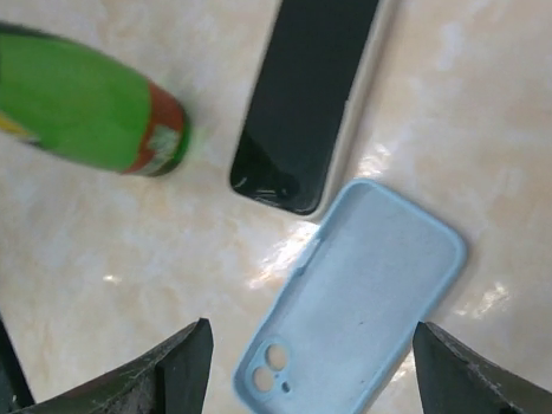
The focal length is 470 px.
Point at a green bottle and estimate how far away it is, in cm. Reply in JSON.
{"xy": [50, 90], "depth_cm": 23.9}
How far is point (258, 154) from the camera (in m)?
0.28
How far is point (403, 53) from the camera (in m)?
0.25
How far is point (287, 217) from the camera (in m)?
0.28
